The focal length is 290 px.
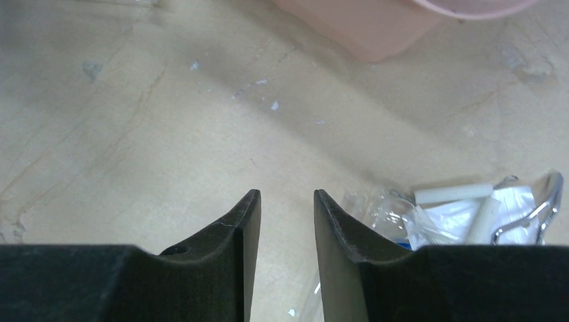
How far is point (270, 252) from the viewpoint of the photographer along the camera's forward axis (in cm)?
23.1

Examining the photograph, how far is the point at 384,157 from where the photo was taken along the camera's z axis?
0.741ft

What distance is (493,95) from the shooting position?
221mm

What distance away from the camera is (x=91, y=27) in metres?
0.232

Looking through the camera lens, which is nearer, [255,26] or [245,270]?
[245,270]

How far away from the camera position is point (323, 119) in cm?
22.7

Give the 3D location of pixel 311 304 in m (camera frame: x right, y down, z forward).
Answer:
(0.017, 0.110, 0.231)

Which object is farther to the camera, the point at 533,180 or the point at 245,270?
the point at 533,180

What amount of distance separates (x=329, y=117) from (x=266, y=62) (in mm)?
65

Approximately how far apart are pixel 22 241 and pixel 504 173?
1.286 feet

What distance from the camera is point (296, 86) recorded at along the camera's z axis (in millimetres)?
227

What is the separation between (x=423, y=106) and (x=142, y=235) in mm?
245

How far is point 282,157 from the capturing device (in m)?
0.229

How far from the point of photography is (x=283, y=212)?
230 mm

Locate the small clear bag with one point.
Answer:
(429, 217)

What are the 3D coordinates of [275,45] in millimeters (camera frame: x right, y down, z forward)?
(-11, -93, 226)

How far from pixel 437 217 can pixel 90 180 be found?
0.277 metres
